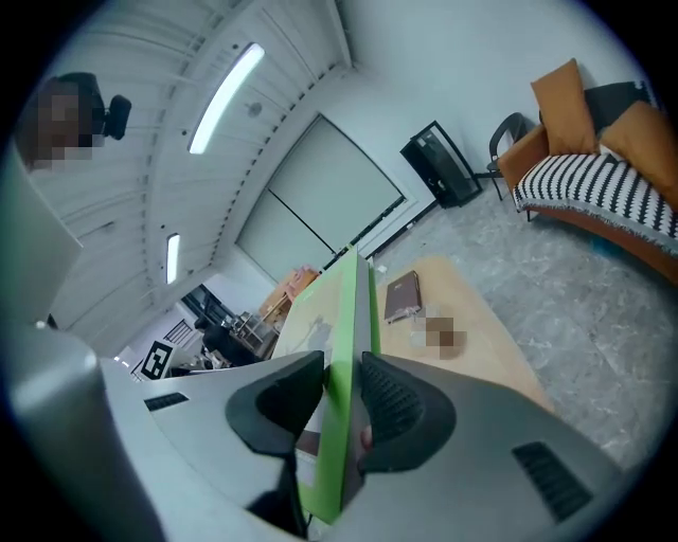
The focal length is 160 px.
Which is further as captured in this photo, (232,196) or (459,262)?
(232,196)

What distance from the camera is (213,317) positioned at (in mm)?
5844

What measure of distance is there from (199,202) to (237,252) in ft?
6.207

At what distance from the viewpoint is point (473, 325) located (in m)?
0.385

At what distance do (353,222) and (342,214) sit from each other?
29.1cm

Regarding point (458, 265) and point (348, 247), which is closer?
point (458, 265)

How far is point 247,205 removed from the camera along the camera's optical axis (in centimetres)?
330.1

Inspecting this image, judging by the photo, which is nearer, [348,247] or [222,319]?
[348,247]

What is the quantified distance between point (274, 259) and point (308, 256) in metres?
0.978

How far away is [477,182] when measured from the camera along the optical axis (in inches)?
63.61

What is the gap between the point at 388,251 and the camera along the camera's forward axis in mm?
2881

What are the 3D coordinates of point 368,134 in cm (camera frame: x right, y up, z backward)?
(44.9, 250.5, -231.4)

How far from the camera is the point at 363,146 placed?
7.998ft

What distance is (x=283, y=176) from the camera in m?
3.051

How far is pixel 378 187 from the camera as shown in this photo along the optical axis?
291.8 cm

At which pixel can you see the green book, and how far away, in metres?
[345,327], 0.124 metres

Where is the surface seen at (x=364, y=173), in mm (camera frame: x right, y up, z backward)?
(431, 2001, -2828)

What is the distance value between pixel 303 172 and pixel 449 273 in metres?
3.437
